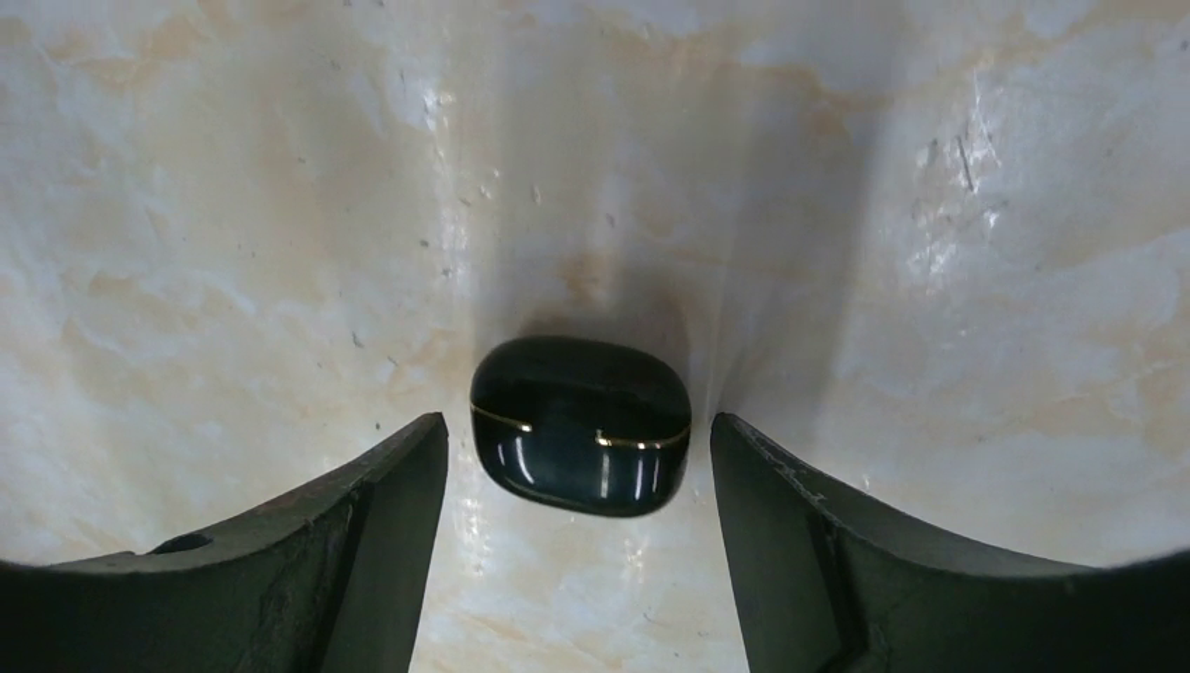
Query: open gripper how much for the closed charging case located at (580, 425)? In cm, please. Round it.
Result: About 5 cm.
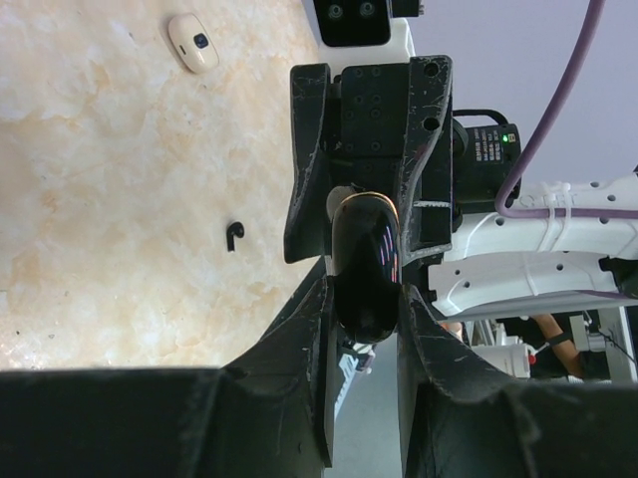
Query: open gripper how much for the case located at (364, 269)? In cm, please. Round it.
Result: About 2 cm.
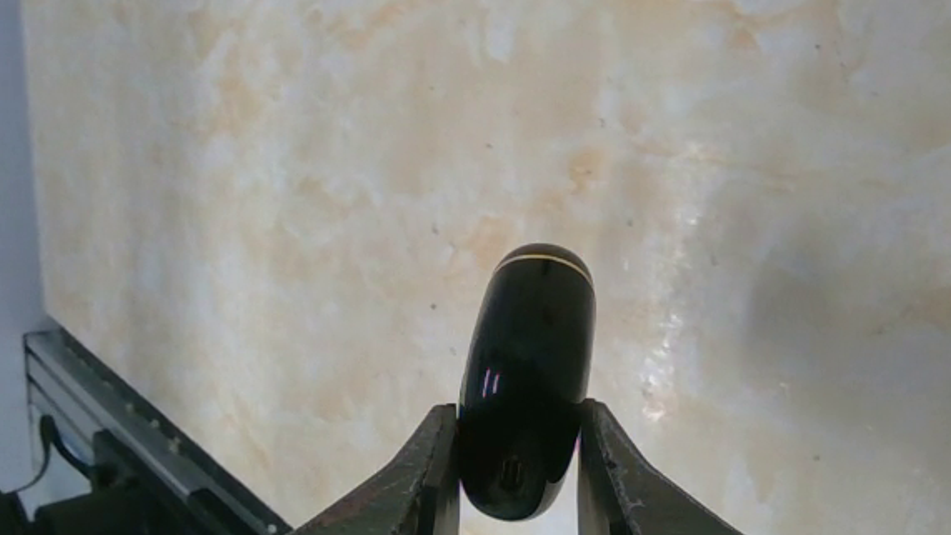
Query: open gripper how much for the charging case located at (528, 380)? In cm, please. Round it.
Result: About 2 cm.
